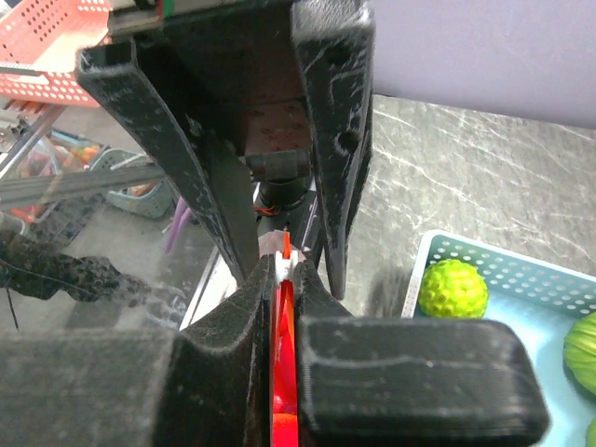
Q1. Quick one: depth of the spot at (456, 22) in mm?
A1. 549 millimetres

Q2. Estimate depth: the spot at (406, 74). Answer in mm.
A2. 640 millimetres

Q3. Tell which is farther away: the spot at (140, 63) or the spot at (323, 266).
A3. The spot at (323, 266)

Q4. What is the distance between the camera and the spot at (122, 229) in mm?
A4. 514 millimetres

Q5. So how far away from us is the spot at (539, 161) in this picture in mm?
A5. 568 millimetres

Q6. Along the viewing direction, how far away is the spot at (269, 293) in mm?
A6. 102 millimetres

